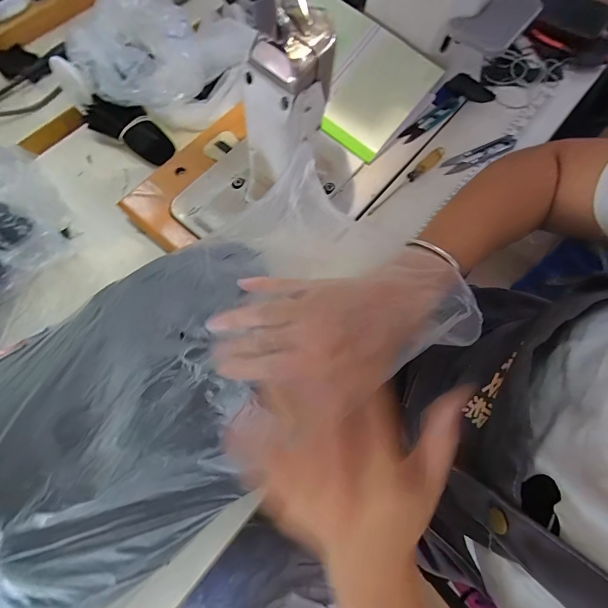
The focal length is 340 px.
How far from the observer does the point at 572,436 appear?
21.8 cm

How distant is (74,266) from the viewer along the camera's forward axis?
0.404 meters

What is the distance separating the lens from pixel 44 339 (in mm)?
306

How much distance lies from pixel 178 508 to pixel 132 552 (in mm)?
39

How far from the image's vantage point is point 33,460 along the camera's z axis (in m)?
0.253

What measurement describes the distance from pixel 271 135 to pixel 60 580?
0.365 metres

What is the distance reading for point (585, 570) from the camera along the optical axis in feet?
0.572

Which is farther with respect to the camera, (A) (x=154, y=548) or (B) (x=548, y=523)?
(A) (x=154, y=548)

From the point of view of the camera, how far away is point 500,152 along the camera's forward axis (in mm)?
436

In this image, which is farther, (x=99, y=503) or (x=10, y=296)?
(x=10, y=296)

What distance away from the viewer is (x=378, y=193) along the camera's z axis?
1.406ft

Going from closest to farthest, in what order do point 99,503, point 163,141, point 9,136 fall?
point 99,503 → point 163,141 → point 9,136

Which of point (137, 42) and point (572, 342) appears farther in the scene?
point (137, 42)

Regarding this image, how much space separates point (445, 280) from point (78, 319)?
311 mm

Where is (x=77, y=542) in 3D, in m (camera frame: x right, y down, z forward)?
(-0.154, 0.162, 0.234)

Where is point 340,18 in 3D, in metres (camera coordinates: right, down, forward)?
(0.049, -0.379, 0.458)

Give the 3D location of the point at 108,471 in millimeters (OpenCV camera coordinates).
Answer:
(-137, 117, 241)

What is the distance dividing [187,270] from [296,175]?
133mm

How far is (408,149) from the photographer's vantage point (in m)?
0.449

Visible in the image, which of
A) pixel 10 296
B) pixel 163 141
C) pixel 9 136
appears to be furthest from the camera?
pixel 9 136

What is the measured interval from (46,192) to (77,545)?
1.283 feet

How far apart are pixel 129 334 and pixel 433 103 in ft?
1.523

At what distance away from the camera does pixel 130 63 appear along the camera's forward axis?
380 millimetres
